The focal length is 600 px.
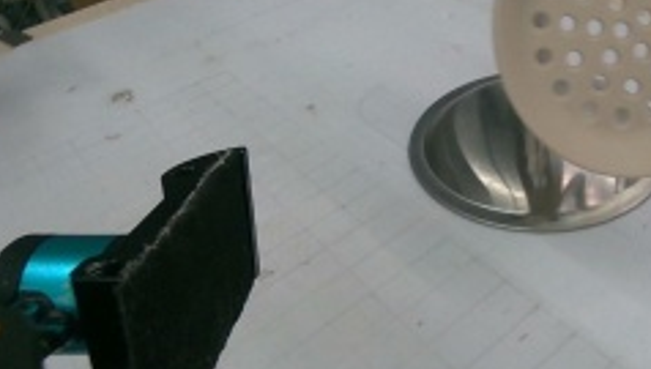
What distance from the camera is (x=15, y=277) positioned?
79 mm

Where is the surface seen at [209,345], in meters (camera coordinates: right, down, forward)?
(-0.016, 0.022, 0.086)

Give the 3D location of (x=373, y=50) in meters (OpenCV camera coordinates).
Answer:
(0.038, -0.103, 0.454)

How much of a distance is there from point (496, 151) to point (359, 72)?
0.479ft

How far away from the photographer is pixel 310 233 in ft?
1.033

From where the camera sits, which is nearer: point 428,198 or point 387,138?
point 428,198

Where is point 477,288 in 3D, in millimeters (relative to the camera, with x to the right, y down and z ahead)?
(69, 47, 263)

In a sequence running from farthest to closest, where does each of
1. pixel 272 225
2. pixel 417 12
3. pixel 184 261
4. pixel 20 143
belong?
pixel 417 12 → pixel 20 143 → pixel 272 225 → pixel 184 261

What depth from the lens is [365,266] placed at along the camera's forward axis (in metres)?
0.288

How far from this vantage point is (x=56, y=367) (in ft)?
0.941

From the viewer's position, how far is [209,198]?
87 mm

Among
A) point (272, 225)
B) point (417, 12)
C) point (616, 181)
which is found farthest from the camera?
point (417, 12)

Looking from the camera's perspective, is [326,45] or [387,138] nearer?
[387,138]

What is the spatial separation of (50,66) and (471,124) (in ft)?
1.246

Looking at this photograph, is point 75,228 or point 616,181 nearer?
point 616,181

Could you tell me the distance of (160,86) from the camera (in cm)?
47.6

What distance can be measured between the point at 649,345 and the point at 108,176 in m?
0.321

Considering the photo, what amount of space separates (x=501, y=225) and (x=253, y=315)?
0.411ft

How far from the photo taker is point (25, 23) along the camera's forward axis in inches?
87.49

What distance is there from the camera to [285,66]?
1.510ft

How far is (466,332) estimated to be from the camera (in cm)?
24.8

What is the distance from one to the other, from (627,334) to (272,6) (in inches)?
17.08

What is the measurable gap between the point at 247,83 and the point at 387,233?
20.1 centimetres
